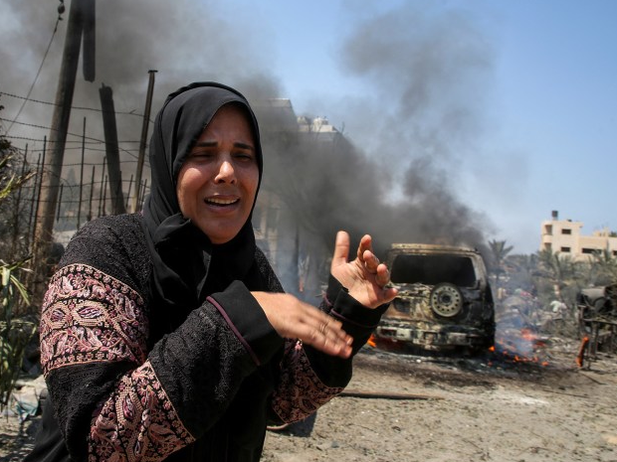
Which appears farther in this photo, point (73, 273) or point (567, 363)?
point (567, 363)

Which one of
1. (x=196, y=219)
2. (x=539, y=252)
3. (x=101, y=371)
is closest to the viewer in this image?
(x=101, y=371)

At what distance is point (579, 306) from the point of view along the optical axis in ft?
32.9

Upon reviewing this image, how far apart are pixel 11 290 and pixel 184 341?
7.24 feet

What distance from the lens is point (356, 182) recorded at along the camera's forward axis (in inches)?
690

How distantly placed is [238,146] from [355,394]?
503 centimetres

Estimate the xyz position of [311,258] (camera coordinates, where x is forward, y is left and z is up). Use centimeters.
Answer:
(2056, -13, -110)

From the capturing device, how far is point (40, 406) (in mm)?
4287

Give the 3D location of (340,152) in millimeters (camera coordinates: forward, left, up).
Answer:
(17854, -1096, 2686)

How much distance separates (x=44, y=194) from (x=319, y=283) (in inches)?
508

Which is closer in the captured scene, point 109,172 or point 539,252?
point 109,172

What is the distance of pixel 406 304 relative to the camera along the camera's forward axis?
27.2ft

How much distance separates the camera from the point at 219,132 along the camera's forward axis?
1231mm

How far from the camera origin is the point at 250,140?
51.6 inches

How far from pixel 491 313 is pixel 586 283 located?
13.7 metres

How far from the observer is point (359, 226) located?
17.1 metres

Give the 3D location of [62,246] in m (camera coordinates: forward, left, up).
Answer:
(7.03, 3.39, -0.22)

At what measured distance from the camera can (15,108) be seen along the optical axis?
1210 centimetres

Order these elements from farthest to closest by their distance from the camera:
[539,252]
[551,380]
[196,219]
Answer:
[539,252], [551,380], [196,219]

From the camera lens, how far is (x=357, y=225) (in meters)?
17.2

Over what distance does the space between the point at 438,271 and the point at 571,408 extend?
4176mm

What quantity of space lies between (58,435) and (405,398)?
5.30 meters
